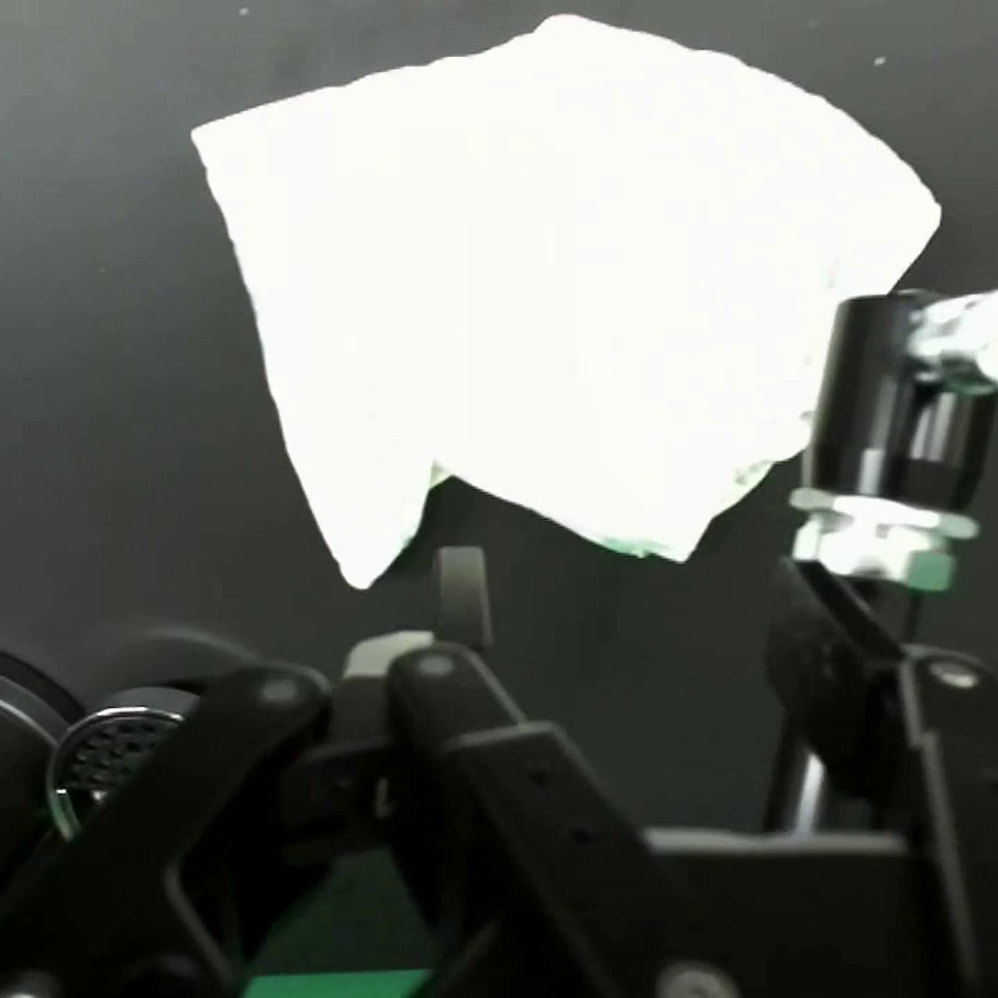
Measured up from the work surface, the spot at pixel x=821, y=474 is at 15.0 cm.
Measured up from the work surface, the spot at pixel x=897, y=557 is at 16.5 cm.
